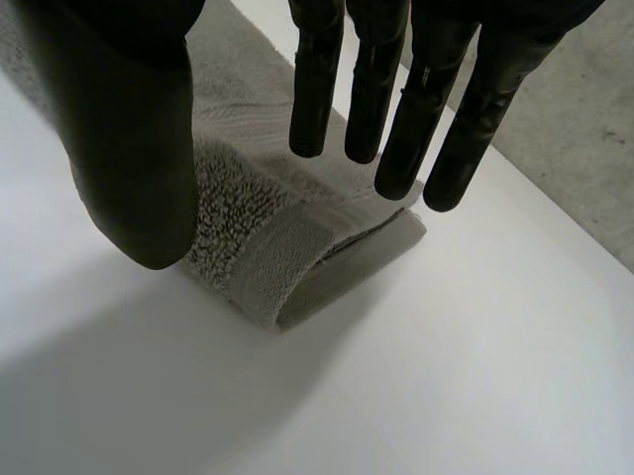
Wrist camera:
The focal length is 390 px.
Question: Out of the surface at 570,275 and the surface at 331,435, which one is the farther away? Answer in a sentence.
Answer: From the camera's viewpoint, the farther of the surface at 570,275 and the surface at 331,435 is the surface at 570,275.

